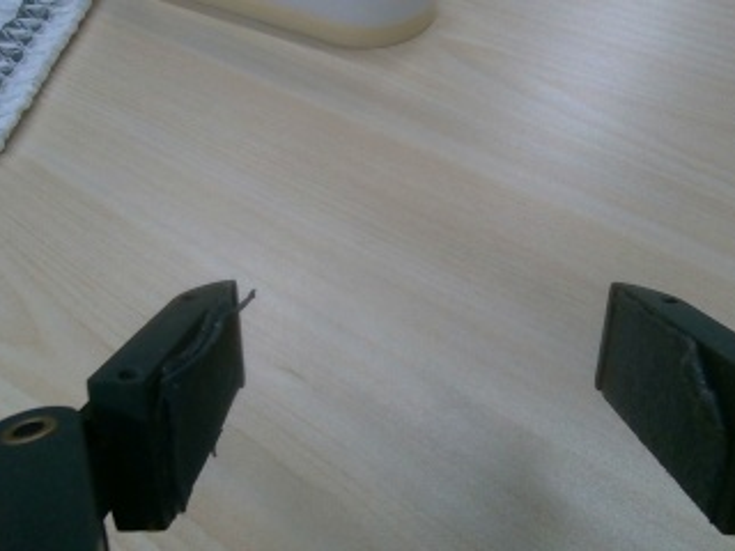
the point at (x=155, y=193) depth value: 0.180 meters
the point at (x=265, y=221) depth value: 0.170 meters
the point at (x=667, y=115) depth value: 0.181 meters
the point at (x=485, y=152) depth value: 0.178 meters
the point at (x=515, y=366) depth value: 0.137 meters
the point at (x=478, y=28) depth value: 0.215 meters
